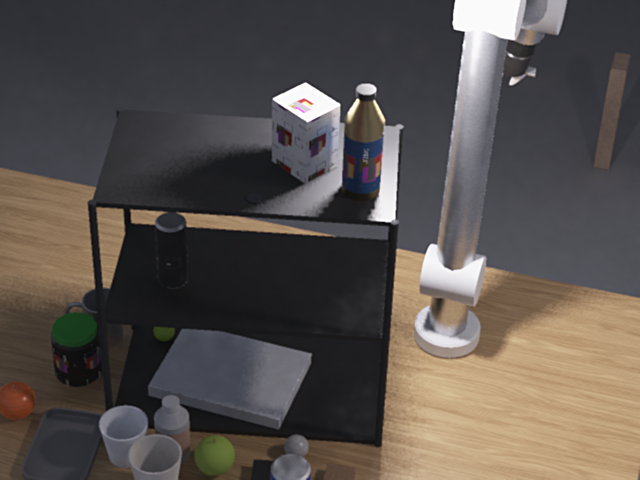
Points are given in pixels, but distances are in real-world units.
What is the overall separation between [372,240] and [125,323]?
482 millimetres

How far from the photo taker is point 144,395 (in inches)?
109.76

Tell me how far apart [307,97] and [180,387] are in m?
0.640

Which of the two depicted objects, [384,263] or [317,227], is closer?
[384,263]

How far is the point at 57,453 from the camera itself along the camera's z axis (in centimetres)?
268.1

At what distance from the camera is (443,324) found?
9.450 feet

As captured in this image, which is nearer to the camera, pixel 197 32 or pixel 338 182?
pixel 338 182

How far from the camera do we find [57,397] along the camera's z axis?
9.160ft

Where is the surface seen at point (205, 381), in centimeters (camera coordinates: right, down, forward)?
(-20.9, 25.9, 278.4)

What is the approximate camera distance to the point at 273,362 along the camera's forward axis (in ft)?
9.275

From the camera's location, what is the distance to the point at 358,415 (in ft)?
9.065

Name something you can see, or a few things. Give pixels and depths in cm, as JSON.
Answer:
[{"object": "box", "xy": [231, 375], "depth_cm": 279.7}, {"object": "ball", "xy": [296, 445], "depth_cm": 266.3}]

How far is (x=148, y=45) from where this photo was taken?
4.917 meters

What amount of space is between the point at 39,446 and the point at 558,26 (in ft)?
3.950

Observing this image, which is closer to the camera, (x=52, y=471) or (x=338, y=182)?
(x=338, y=182)

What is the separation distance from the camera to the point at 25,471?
2.647 m

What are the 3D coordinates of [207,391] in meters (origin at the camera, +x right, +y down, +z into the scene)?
(-0.204, 0.275, 2.764)

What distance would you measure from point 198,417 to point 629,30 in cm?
282.6
